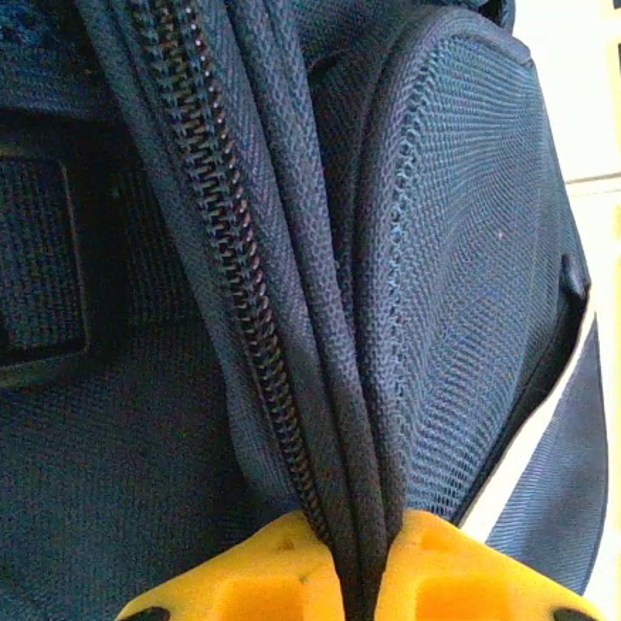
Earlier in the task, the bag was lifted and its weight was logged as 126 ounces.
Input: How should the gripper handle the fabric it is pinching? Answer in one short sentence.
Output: Hold the folded edge firmly but pull gently so the seams aren't strained.
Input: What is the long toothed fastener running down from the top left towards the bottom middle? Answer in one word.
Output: Zipper
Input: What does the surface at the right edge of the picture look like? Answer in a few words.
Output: Pale, brightly lit, with a thin line
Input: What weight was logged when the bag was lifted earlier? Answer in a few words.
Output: 126 ounces
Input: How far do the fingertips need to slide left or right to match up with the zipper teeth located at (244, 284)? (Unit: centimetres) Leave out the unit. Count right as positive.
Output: -1.4
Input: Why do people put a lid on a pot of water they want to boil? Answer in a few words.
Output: To trap heat and boil faster
